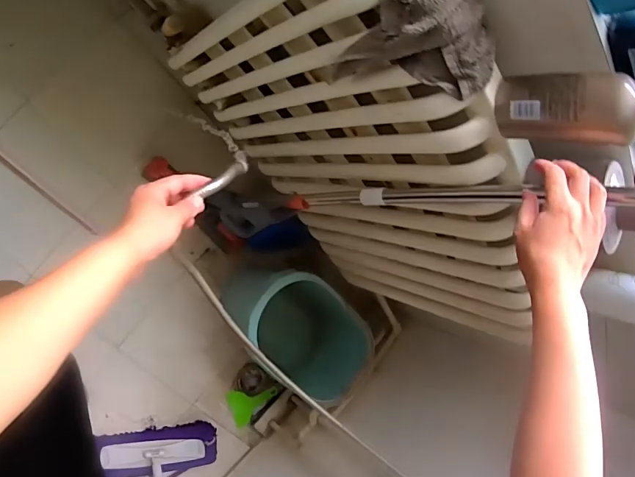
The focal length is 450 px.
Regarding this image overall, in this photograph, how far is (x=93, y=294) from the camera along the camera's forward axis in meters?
0.30

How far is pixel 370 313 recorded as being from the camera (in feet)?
4.72

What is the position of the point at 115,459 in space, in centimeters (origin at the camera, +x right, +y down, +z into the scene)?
(-53.7, 61.0, 104.8)

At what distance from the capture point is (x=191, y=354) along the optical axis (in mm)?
1171

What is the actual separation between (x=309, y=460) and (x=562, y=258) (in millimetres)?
981

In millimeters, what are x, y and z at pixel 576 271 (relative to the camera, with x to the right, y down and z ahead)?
(225, 20, 341)

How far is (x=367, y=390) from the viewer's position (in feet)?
4.63

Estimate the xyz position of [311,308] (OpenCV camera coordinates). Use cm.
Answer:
(-1.7, 19.5, 127.5)

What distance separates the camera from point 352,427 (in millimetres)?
1398

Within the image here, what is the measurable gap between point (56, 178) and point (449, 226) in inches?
32.60

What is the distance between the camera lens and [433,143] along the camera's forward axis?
0.59m

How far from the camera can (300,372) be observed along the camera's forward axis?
1632 mm

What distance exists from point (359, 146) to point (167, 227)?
0.43 m

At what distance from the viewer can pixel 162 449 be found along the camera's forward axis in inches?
43.71

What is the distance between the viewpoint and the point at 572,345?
11.53 inches
